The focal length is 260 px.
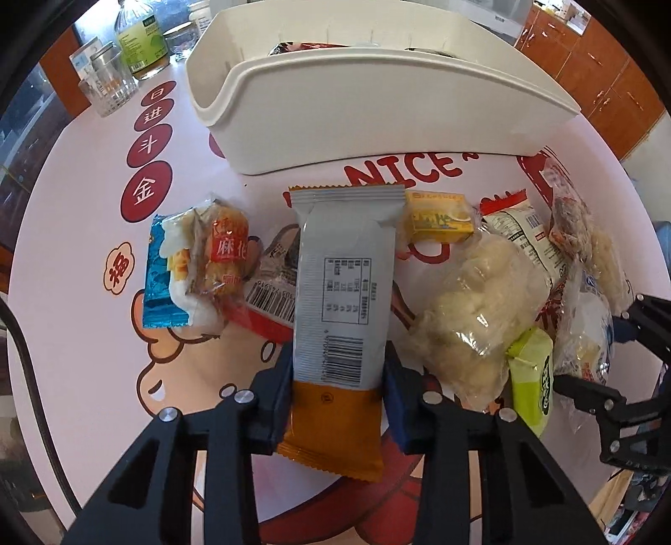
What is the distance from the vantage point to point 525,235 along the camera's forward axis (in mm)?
137

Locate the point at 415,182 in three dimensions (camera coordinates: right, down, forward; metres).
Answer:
(0.057, -0.070, 0.163)

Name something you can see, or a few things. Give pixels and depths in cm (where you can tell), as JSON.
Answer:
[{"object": "grey-and-orange barcoded wafer packet", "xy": [342, 302], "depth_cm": 9.6}, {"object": "pink printed tablecloth", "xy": [84, 252]}]

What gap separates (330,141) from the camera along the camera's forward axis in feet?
0.462

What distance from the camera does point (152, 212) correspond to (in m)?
0.151

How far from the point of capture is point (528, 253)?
0.132 m

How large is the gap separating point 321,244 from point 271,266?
51 mm

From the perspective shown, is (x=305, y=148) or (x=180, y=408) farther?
(x=305, y=148)

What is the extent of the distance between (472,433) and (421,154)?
0.184 meters

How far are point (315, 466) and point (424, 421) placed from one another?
2.19 inches

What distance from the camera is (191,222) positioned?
0.387ft

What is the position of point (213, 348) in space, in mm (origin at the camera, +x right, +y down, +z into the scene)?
(-65, 35, 126)

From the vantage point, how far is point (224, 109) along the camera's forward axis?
0.093 metres

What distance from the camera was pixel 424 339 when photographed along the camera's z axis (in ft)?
0.365

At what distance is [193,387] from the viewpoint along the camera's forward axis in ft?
0.390

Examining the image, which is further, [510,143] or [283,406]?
[510,143]

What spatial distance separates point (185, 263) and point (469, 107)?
7.59 inches

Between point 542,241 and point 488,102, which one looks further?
point 542,241
